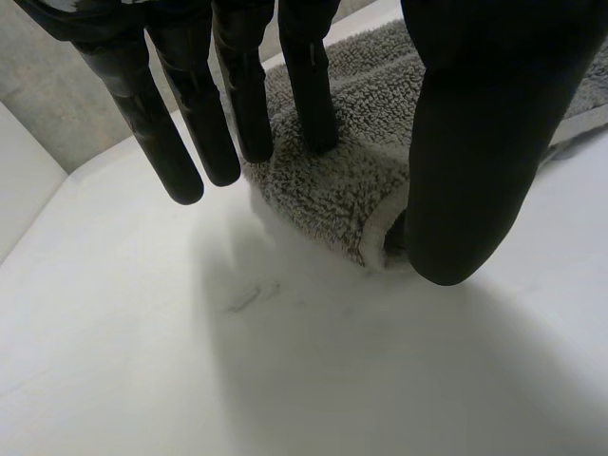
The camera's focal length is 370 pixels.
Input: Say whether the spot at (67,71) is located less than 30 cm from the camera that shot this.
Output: no
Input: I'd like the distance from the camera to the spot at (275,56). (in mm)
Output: Looks like 643 mm.
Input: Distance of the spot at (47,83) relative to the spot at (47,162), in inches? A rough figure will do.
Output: They're about 5 in apart.
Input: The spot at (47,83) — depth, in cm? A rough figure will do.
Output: Its depth is about 58 cm.
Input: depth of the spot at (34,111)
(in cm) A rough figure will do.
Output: That's 60 cm.
